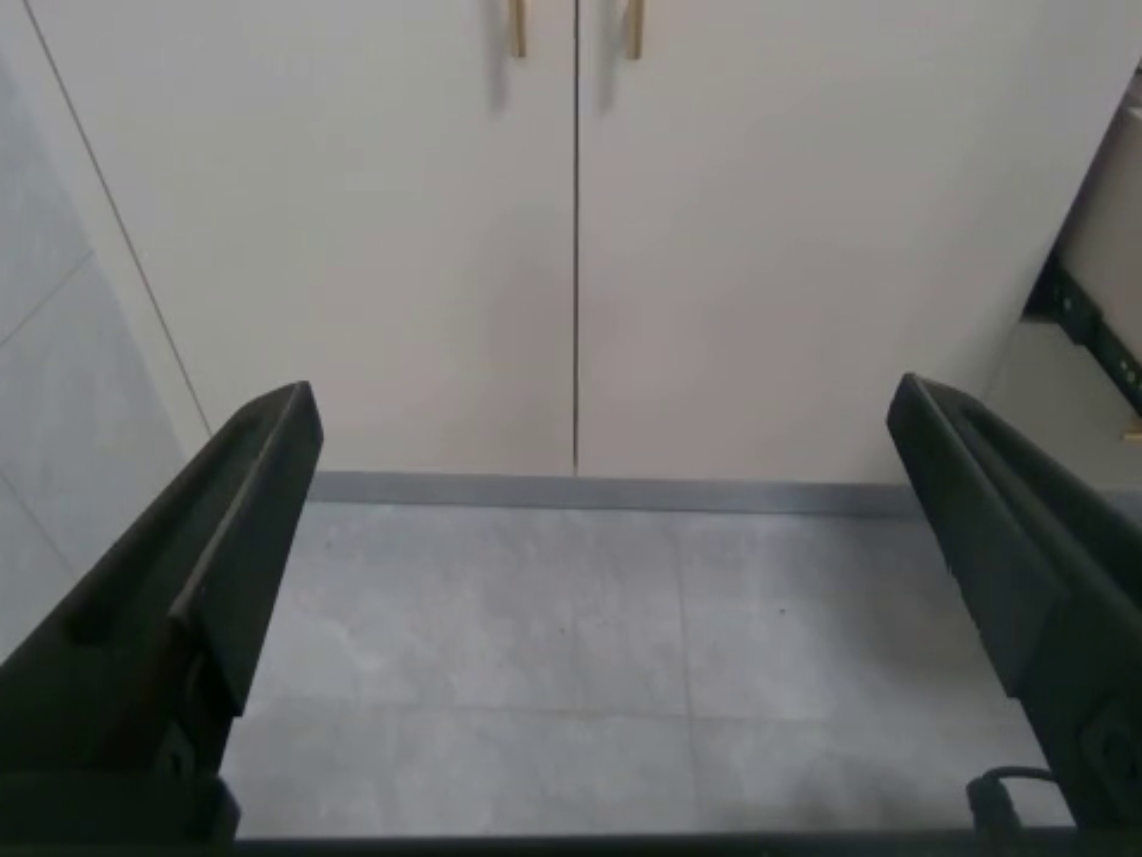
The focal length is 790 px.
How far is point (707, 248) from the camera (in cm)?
70.8
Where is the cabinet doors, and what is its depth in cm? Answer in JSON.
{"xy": [748, 239], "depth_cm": 69.9}
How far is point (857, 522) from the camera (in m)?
1.016
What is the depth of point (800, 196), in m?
0.668
